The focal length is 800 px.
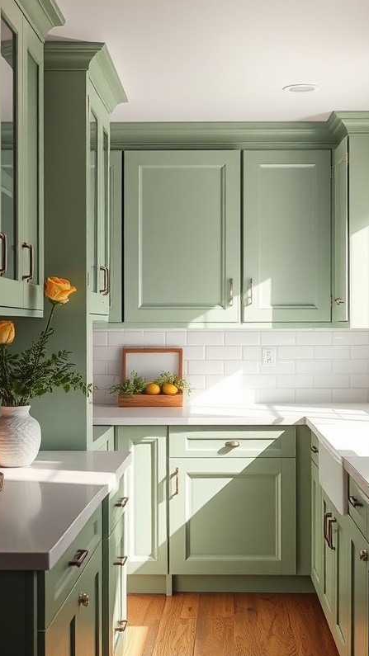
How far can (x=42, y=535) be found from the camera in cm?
183

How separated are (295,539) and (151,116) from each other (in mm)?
2286

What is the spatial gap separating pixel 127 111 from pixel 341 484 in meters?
2.23

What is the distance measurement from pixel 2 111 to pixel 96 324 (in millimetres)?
1816

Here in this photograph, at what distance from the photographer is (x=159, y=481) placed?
4.01m

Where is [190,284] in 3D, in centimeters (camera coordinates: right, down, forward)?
(3, -23, 427)

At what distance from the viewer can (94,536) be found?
8.12ft

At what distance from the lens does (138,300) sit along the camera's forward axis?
427 centimetres

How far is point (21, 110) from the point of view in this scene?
254 centimetres

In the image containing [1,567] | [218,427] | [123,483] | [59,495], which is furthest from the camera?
[218,427]

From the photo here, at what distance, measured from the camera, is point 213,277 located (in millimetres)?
4269

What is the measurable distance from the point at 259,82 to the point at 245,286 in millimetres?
1112

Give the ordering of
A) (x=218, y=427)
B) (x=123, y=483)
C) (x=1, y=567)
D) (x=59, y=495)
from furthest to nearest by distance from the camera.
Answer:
(x=218, y=427) > (x=123, y=483) > (x=59, y=495) > (x=1, y=567)

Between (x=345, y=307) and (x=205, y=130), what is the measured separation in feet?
3.91

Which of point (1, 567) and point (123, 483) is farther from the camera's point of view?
point (123, 483)

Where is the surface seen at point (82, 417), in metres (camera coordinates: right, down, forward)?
(-0.39, 0.35, 3.08)

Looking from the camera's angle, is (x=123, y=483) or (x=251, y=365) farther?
(x=251, y=365)

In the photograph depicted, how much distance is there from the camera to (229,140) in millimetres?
4324

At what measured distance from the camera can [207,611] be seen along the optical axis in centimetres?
384

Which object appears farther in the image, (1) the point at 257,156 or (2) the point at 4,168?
(1) the point at 257,156

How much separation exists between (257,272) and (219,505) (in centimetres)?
124

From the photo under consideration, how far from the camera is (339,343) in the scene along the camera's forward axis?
464 cm

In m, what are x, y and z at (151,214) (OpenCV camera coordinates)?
(-0.18, -0.61, 4.28)
